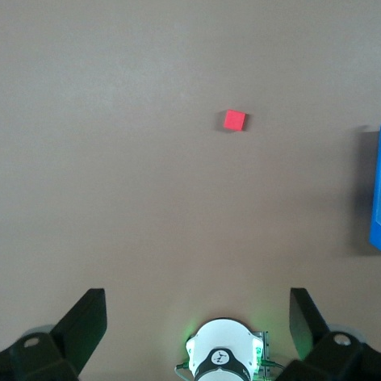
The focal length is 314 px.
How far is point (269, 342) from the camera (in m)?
0.752
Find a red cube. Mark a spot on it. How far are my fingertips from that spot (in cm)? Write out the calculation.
Where the fingertips would meet: pixel (198, 309), depth ≈ 16.4 cm
Red cube: pixel (234, 120), depth ≈ 60.8 cm
Ahead = object depth − fingertip depth = 60.8 − 16.4 = 44.4 cm
Right of the fingertips ≈ 4.3 cm
Down from the fingertips ≈ -19.8 cm
Straight-line distance = √(ahead² + right² + down²) = √(44.4² + 4.3² + (-19.8)²) = 48.8 cm
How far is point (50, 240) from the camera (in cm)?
72.4
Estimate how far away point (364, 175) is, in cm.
63.7
